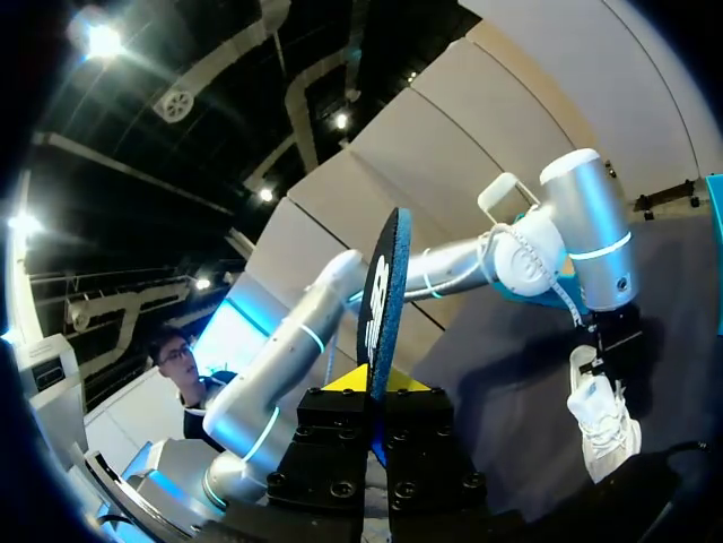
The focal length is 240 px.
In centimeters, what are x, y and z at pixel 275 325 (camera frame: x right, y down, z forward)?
(-86.5, 39.7, 186.3)

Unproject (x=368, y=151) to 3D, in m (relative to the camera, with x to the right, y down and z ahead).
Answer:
(-0.070, -1.078, 1.815)

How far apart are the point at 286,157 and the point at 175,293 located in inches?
194.42

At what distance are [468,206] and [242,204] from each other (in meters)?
5.716

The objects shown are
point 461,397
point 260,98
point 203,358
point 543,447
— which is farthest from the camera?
point 260,98

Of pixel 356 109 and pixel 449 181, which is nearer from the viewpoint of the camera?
pixel 449 181

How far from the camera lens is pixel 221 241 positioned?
18.384 ft

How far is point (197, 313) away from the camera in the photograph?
218.41 inches

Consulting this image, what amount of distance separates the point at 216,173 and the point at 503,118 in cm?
538.2

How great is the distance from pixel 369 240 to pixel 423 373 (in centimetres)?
106.8

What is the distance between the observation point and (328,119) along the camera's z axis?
4.889 m

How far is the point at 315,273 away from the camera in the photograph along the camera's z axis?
5.704 ft

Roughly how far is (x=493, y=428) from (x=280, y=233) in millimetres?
1710

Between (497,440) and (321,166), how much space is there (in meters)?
1.911

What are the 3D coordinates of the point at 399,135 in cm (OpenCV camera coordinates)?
(18.8, -120.7, 174.7)

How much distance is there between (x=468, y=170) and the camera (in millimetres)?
1805

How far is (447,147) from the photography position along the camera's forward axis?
175.2 centimetres

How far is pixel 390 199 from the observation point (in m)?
1.848

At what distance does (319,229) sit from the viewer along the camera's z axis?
1590 mm

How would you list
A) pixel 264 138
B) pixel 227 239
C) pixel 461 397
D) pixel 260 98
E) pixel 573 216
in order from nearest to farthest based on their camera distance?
1. pixel 573 216
2. pixel 461 397
3. pixel 260 98
4. pixel 264 138
5. pixel 227 239

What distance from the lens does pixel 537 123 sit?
1448 millimetres

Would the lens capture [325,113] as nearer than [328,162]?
No
